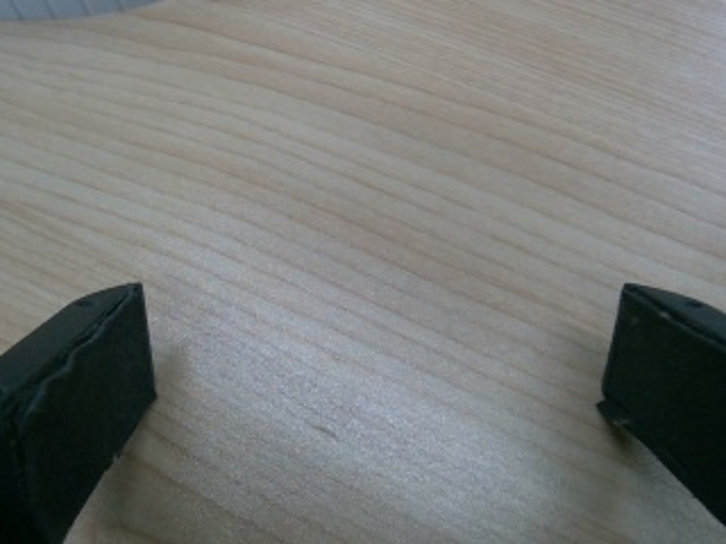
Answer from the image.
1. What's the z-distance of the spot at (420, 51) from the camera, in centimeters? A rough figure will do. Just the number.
14
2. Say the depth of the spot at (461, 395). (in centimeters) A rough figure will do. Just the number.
10
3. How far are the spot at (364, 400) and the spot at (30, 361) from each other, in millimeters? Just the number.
58
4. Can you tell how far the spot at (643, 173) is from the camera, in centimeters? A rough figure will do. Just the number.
12
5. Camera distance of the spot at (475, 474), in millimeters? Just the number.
90
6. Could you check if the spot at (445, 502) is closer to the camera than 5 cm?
nope
